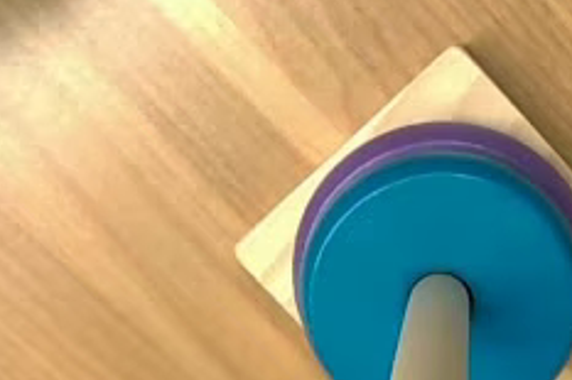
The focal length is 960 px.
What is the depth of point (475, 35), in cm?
26.3
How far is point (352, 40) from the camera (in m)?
0.266
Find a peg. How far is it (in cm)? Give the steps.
Location: (430, 373)
Opposite edges: (393, 358), (467, 373)
Span in pixels = √((467 - 393)² + (373 - 358)²) = 76 px
Physical span ≈ 1.4 cm
Depth = focal length × physical span / span in pixels = 960 × 1.4 / 76 = 17.7 cm
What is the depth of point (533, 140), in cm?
24.9
